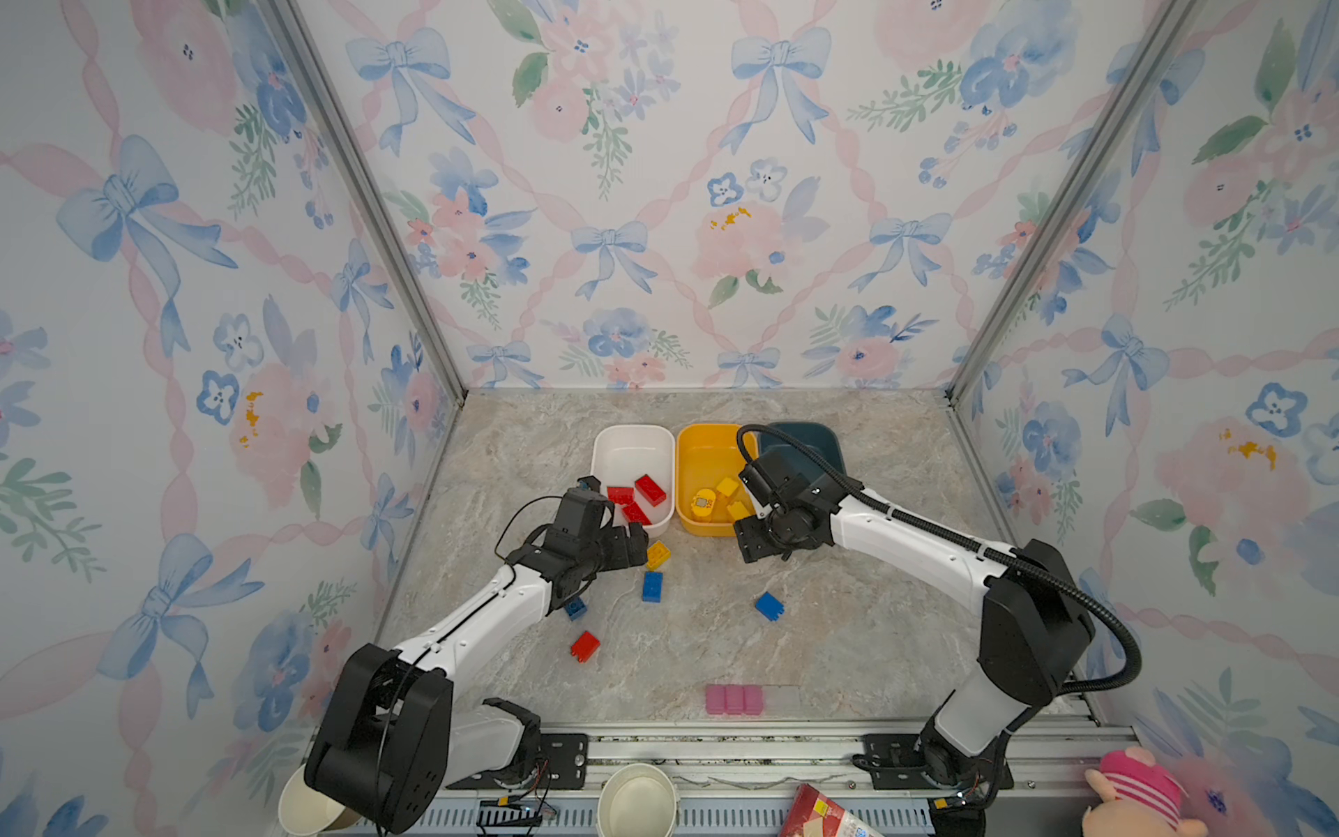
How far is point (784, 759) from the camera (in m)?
0.77
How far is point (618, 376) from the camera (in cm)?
123.6
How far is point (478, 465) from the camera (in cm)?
109.7
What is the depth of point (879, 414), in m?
1.20
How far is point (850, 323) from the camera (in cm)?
112.8
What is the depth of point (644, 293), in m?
1.07
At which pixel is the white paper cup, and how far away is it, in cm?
(635, 794), 74.6 cm
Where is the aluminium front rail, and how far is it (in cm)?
(708, 762), 76.9 cm
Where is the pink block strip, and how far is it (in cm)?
(720, 699), 80.5 cm
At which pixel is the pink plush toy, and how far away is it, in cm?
(1140, 794), 67.4 cm
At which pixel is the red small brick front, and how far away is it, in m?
(586, 644), 0.858 m
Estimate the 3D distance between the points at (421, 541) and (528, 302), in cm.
52.0
